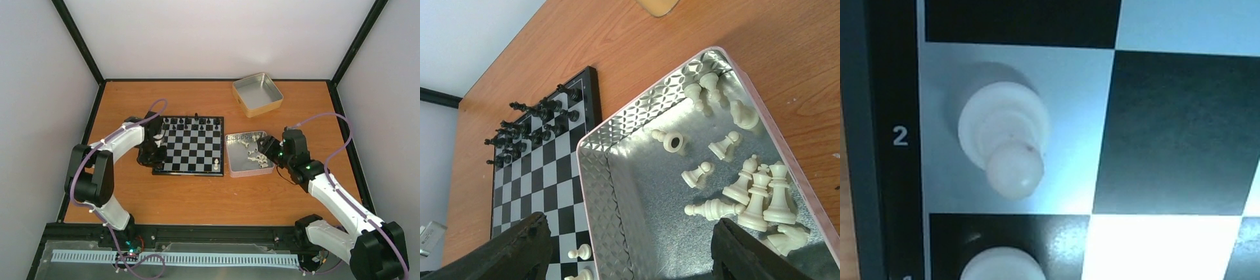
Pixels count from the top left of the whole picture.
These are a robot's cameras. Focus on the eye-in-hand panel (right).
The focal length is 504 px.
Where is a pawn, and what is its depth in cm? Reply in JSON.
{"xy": [1004, 135], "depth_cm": 7.5}
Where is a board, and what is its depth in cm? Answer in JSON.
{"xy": [1206, 32], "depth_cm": 8.4}
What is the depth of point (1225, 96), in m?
0.089
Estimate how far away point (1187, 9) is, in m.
0.082
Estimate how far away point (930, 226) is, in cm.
9.7
